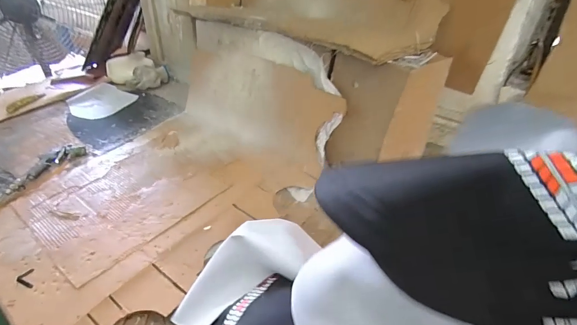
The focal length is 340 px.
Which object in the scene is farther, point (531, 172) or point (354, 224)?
point (354, 224)

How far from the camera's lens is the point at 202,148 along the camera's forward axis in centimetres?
108.7

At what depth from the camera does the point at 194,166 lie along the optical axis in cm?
102.0

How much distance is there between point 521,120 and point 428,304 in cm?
17.4

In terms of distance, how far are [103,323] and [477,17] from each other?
52.17 inches

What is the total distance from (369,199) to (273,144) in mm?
742

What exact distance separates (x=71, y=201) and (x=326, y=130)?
0.717m

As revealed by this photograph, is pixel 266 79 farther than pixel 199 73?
No

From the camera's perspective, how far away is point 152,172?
0.991 metres

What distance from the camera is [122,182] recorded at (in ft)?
3.124

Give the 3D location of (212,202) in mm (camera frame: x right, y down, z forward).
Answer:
(-200, 106, 896)

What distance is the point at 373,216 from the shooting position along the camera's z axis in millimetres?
312

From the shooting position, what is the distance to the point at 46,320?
0.636m

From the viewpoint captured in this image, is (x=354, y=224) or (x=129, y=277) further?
(x=129, y=277)

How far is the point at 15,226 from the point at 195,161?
46.5cm

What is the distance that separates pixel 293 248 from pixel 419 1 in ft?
2.644

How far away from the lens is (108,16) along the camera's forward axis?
1.404 metres

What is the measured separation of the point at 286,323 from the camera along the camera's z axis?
0.499 meters

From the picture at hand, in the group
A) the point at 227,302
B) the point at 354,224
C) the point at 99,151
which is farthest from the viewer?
the point at 99,151

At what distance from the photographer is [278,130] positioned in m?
1.050

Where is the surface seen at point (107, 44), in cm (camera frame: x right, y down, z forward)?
(-78.4, -50.9, 146.2)

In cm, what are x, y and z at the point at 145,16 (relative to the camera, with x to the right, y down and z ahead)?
(-60.4, -61.8, 142.8)

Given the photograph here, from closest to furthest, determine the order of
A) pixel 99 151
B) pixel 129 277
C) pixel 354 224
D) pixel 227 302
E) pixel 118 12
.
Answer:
pixel 354 224 < pixel 227 302 < pixel 129 277 < pixel 99 151 < pixel 118 12
